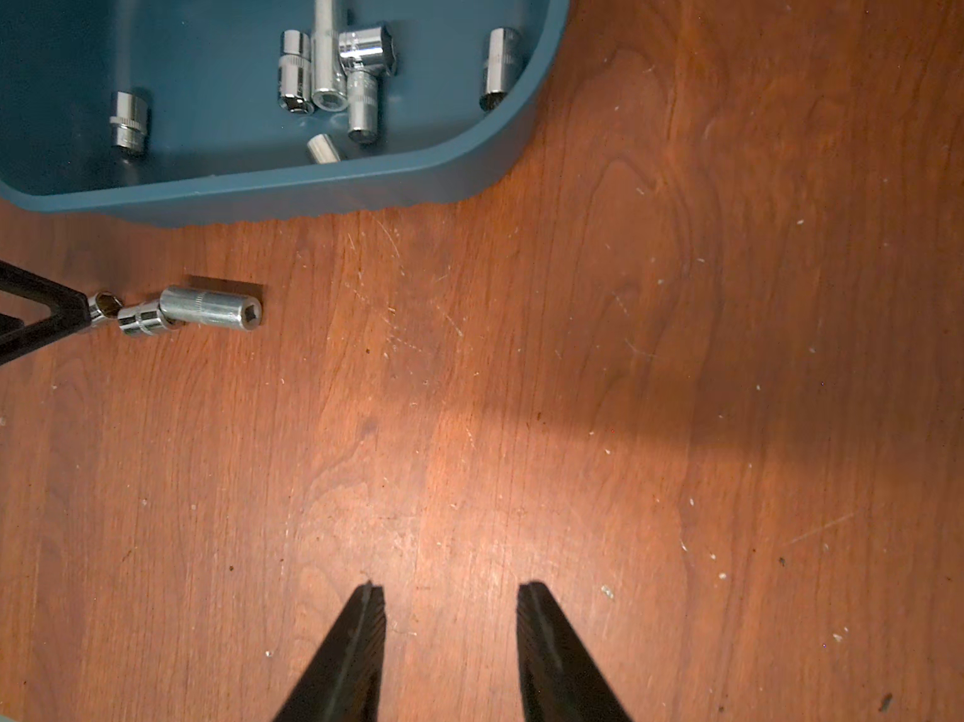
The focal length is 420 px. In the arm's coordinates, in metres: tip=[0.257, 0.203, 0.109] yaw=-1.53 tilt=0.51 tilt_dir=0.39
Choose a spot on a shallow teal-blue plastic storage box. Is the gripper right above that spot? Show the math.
Shallow teal-blue plastic storage box: pixel (43, 55)
Spot straight below the gripper: (503, 494)
Error right in the image ≈ -0.214 m
Error up in the image ≈ 0.190 m
Image right, in the arm's axes = (cos(yaw), sin(yaw)) = (cos(-1.53), sin(-1.53)) = (0.041, -0.999)
Image up, in the arm's axes = (-sin(yaw), cos(yaw)) = (0.999, 0.041)
Move = error right · image right + error up · image up = -0.214 · (0.041, -0.999) + 0.190 · (0.999, 0.041) = (0.181, 0.222) m
Goal = tip + move = (0.257, 0.203) + (0.181, 0.222) = (0.438, 0.425) m
Length of the move = √(0.181² + 0.222²) = 0.286 m
Lined up (within 0.02 m)? 0.286 ≥ 0.02, so no
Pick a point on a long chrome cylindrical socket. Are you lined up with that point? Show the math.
Long chrome cylindrical socket: pixel (194, 306)
Spot straight below the gripper: (503, 494)
Error right in the image ≈ -0.151 m
Error up in the image ≈ 0.081 m
Image right, in the arm's axes = (cos(yaw), sin(yaw)) = (cos(-1.53), sin(-1.53)) = (0.041, -0.999)
Image up, in the arm's axes = (-sin(yaw), cos(yaw)) = (0.999, 0.041)
Move = error right · image right + error up · image up = -0.151 · (0.041, -0.999) + 0.081 · (0.999, 0.041) = (0.075, 0.154) m
Goal = tip + move = (0.257, 0.203) + (0.075, 0.154) = (0.332, 0.357) m
Length of the move = √(0.075² + 0.154²) = 0.171 m
Lined up (within 0.02 m)? 0.171 ≥ 0.02, so no
